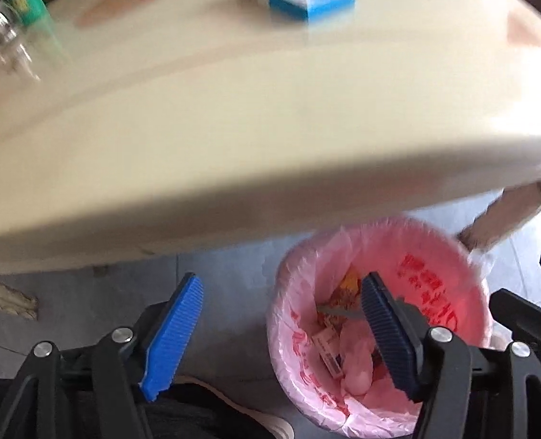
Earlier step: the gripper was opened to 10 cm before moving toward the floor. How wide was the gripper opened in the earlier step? The gripper was opened to 10 cm.
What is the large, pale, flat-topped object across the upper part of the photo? A table
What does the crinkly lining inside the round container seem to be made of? Thin plastic
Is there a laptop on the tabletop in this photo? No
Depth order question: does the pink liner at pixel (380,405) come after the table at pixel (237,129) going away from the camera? Yes.
